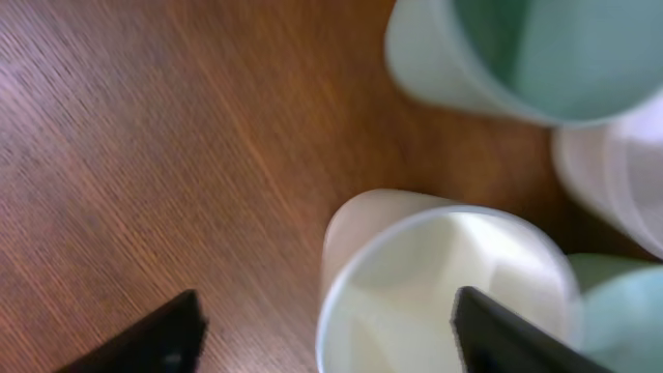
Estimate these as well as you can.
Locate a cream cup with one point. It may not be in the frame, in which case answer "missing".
(x=435, y=280)
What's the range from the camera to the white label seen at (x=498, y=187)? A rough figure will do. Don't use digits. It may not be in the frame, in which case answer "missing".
missing
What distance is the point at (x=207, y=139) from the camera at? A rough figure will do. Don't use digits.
Sixteen centimetres
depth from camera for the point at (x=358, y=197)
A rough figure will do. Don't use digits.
Seventeen centimetres
